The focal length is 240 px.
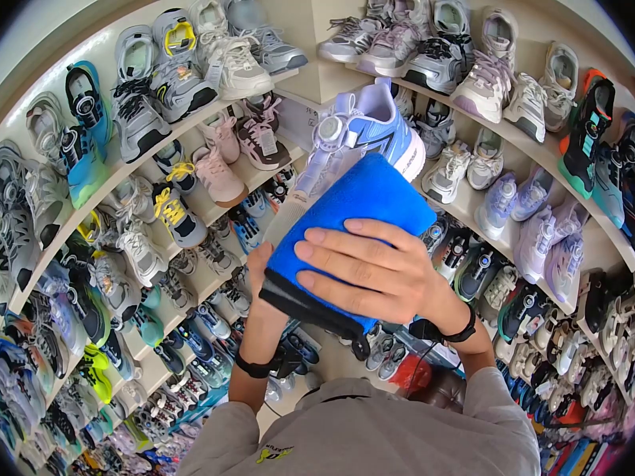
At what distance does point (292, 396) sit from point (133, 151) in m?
1.466

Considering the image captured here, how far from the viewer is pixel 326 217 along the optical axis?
190 mm

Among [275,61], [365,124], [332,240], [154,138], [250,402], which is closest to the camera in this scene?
[332,240]

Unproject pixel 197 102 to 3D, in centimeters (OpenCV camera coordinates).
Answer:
(-19.9, -22.9, 32.5)

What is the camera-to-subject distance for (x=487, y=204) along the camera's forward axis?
53.8 cm

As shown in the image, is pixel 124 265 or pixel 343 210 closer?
pixel 343 210

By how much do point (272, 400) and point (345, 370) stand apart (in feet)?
1.656

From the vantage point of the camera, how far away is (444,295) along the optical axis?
25.0 cm

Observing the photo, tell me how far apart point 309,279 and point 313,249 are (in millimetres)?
23

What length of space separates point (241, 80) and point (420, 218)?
39.5 cm

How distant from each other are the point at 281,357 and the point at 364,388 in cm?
27.1

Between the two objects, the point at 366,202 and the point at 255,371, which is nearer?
the point at 366,202

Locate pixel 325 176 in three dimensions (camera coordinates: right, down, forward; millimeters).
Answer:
(8, -59, 230)

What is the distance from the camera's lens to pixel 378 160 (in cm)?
19.1

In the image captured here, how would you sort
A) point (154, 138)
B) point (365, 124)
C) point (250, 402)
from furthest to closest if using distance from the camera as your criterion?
point (250, 402)
point (154, 138)
point (365, 124)

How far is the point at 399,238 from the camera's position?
18.9 cm

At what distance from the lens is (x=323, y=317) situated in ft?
0.595

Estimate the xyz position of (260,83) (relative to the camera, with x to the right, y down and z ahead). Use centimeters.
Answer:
(-10.1, -27.9, 36.4)

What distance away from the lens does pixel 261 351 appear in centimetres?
33.7

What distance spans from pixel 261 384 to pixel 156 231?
508mm

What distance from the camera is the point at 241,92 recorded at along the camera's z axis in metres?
0.372

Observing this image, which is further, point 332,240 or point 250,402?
point 250,402

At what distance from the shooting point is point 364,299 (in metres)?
0.178
